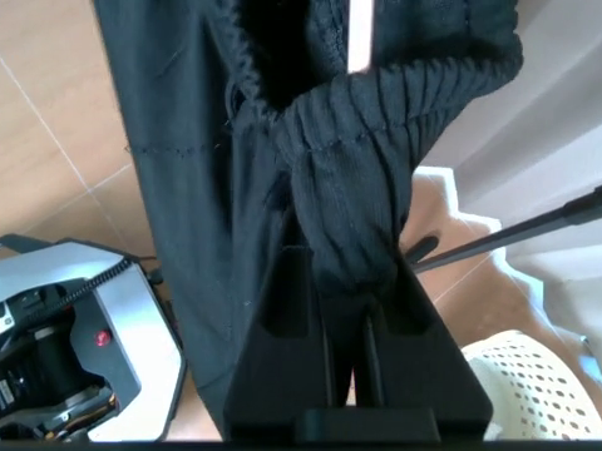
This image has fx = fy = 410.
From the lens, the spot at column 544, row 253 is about 37.1 inches away.
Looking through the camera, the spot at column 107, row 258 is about 32.3 inches away.
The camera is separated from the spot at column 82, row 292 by 31.9 inches.
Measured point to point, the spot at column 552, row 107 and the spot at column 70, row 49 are 48.8 inches apart.
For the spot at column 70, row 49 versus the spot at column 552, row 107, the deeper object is the spot at column 70, row 49.
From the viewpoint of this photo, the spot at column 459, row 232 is 43.9 inches away.
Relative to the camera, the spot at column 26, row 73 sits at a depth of 44.9 inches.
